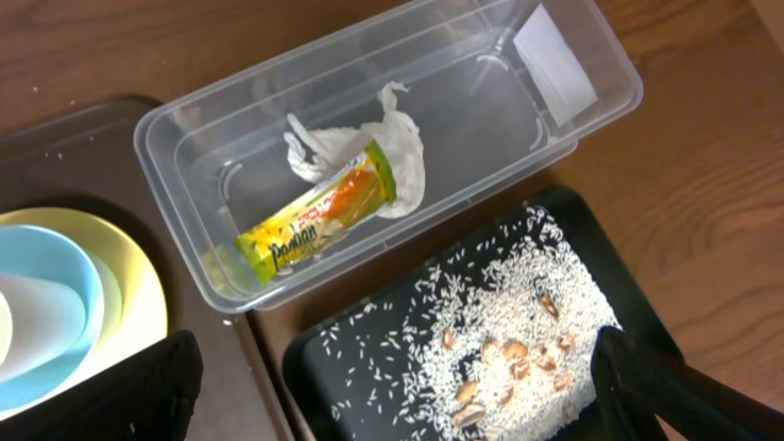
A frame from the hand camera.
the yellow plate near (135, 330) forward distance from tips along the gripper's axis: 16 cm
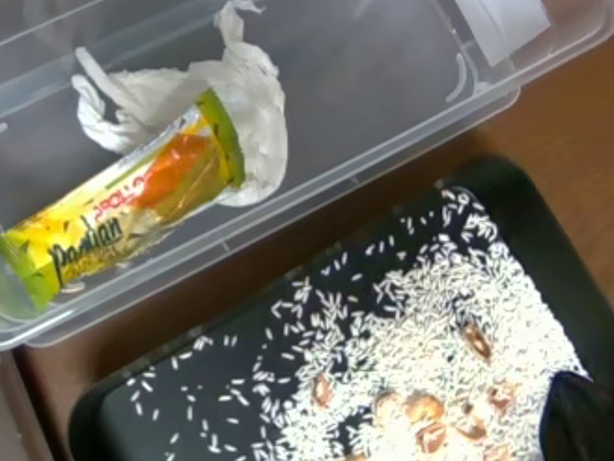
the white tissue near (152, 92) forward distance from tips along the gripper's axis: 24 cm
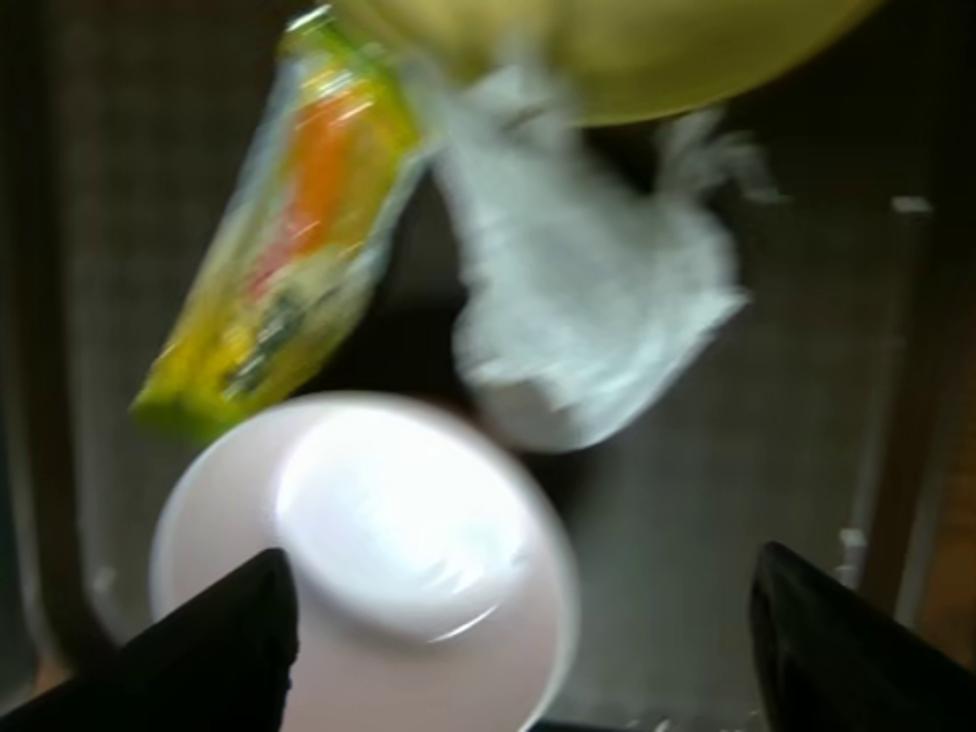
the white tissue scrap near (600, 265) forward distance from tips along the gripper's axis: 10 cm
